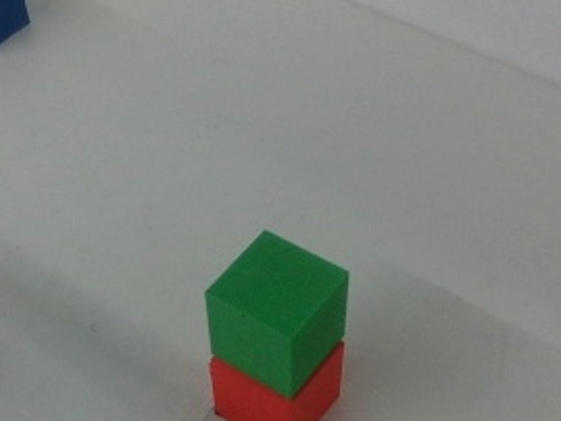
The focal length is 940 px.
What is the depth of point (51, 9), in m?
0.731
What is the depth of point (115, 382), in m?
0.528
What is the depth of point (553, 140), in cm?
63.6
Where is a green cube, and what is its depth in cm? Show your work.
Position in the image: (280, 292)
Opposite edges: (241, 370), (309, 254)
Size in the image = √((309 − 241)² + (370 − 254)²) = 134 px
True size ≈ 6.7 cm
Depth = focal length × true size / size in the image = 940 × 6.7 / 134 = 47.0 cm
